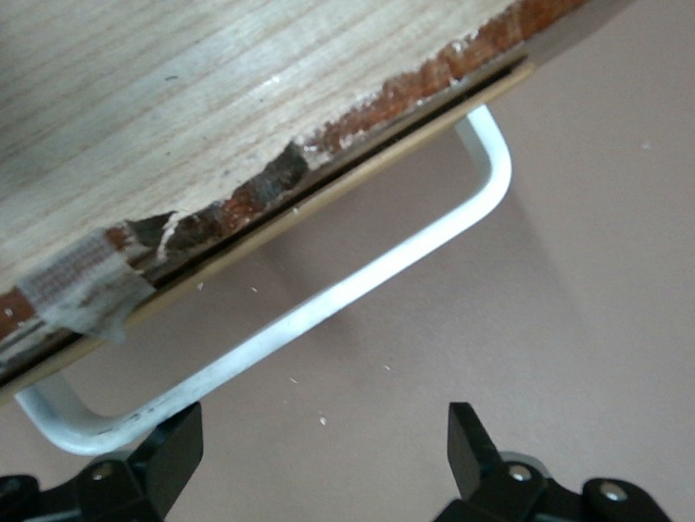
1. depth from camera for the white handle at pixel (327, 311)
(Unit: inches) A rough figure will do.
5 inches
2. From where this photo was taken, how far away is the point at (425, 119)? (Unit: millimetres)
111 millimetres
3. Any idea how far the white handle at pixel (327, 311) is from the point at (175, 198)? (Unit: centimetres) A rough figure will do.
8 centimetres
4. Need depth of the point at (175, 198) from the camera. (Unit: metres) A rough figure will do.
0.16 metres
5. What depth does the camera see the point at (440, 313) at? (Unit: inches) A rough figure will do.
11 inches
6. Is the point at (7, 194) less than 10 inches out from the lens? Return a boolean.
True
